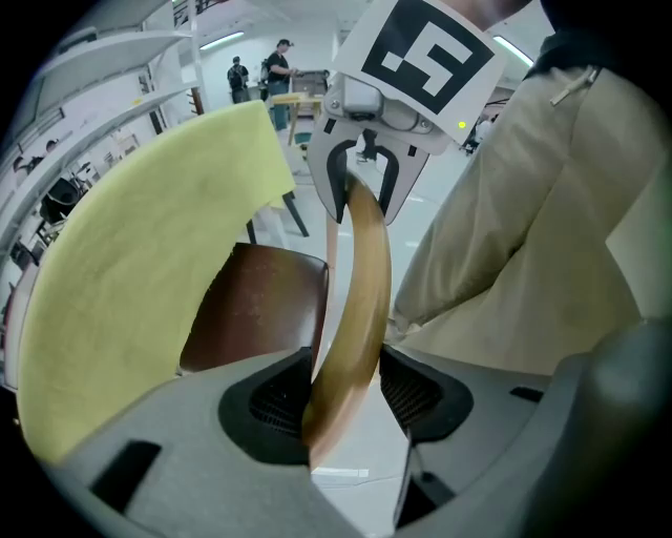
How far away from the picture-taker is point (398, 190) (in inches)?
5.43

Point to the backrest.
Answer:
[357,306]

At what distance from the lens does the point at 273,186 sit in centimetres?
41.3

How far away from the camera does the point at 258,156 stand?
316 millimetres

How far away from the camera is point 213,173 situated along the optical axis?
8.03 inches

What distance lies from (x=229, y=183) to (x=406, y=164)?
0.309 m

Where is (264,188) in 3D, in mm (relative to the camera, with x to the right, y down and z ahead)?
(-201, -213, 367)

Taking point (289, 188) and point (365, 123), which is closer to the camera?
point (365, 123)

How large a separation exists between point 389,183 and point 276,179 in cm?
41.5

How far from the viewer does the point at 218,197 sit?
233 mm

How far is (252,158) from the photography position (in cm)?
29.5

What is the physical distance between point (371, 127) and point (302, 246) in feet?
3.033

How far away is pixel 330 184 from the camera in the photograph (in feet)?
0.465

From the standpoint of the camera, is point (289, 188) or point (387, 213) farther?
point (289, 188)

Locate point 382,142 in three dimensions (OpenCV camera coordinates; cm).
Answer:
(3.4, -10.3, 10.6)

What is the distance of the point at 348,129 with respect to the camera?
0.102 meters

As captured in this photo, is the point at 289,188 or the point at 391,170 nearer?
the point at 391,170

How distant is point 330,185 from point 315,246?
866 mm
